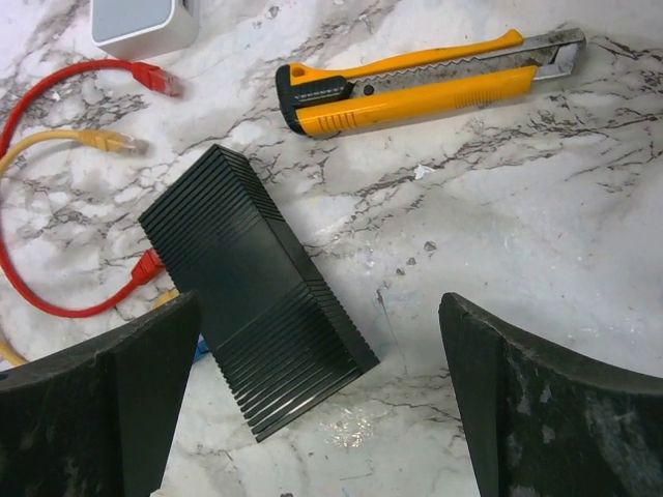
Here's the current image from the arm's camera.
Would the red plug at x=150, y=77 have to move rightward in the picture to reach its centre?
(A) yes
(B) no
A
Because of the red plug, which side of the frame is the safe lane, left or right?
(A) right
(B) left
A
